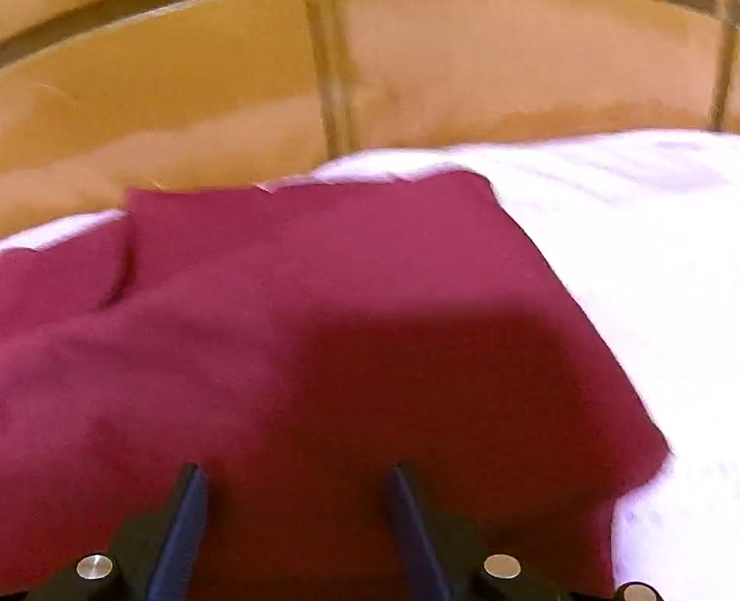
The depth of the garment at (222, 344) is 0.15 m.
The camera is separated from the point at (536, 260) by 0.16 m.
The distance from the camera to the point at (144, 451) is 0.12 m.
From where the picture was taken, the point at (436, 297) is about 0.15 m away.
The estimated distance from the point at (536, 260) to the garment at (222, 344) is 0.11 m.
Relative to the camera, the point at (371, 197) sits at a depth of 0.20 m.
Measured in 3D, the distance from the point at (436, 297) to the point at (246, 469) is 0.08 m.
